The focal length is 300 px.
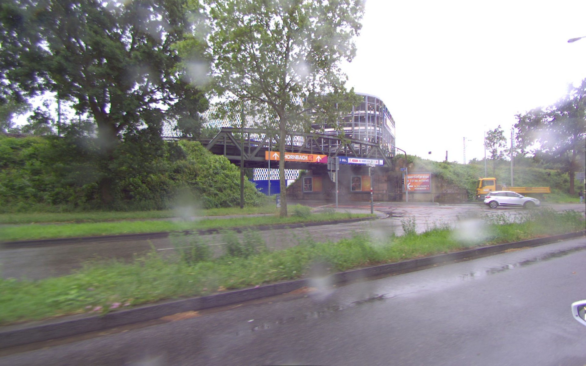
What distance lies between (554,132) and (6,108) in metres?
89.5

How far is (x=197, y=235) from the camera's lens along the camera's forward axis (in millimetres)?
11306

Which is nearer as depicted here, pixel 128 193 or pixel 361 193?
pixel 128 193

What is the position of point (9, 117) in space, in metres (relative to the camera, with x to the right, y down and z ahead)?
(-45.47, -10.43, 47.86)

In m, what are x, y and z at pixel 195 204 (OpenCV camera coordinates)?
(-7.62, 1.45, 22.97)

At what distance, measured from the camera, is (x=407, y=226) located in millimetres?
8238

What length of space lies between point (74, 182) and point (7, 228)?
46.4 feet

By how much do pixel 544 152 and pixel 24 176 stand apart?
78.2 meters

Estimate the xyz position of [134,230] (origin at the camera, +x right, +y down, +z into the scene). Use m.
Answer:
(-5.60, 1.52, 10.48)

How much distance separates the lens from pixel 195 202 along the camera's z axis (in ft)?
76.7

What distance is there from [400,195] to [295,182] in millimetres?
17633

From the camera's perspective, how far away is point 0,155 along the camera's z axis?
71.2 feet

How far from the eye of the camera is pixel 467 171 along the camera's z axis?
4805cm

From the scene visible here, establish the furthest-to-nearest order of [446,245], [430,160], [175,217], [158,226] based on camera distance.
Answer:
[430,160] > [175,217] > [158,226] > [446,245]

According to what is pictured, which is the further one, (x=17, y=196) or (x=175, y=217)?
(x=17, y=196)

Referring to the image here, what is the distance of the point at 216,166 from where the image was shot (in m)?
28.0

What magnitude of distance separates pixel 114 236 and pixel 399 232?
899 centimetres

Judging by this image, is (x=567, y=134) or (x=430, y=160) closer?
(x=430, y=160)

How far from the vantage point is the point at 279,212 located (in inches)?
606

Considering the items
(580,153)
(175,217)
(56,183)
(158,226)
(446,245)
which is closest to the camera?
(446,245)

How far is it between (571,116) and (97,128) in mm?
69697

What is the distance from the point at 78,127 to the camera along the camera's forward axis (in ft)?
67.4

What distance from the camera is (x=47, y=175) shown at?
2075cm
